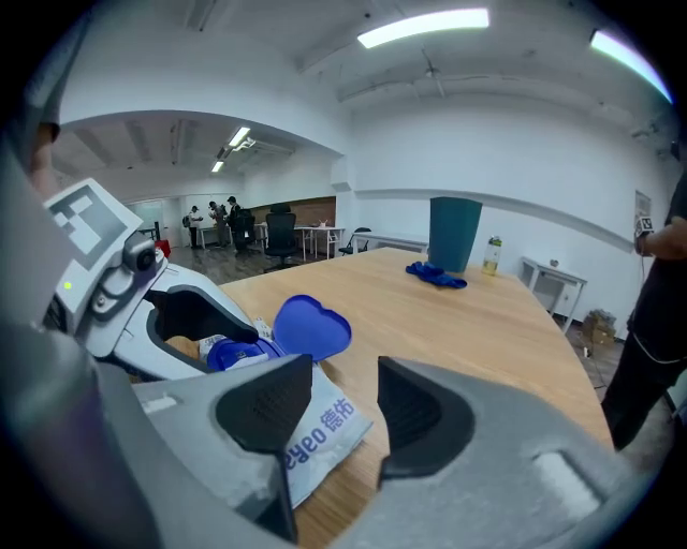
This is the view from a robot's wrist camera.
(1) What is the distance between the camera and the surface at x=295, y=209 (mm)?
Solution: The surface at x=295, y=209 sits about 3946 mm away.
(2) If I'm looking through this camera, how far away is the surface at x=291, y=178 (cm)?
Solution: That's 370.1 cm.
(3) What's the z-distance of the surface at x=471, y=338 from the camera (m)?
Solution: It's about 0.230 m away.
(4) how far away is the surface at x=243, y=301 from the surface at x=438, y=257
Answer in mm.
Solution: Around 669 mm, point to point.
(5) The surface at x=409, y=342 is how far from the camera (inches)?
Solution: I'd estimate 9.0 in.
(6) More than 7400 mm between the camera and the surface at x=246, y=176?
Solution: no
